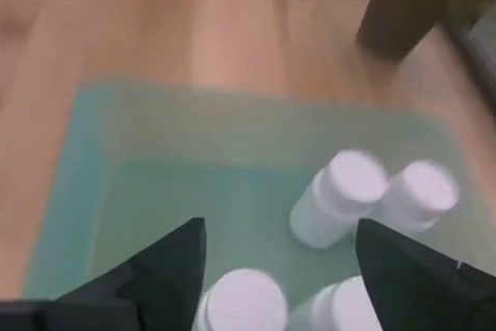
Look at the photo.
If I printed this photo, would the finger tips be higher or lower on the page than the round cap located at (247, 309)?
higher
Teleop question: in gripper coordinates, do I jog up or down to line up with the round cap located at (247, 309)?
down
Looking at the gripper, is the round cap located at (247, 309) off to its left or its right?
left
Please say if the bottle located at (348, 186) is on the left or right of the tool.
right
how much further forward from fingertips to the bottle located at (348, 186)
3.4 inches
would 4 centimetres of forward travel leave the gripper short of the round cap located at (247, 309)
nope
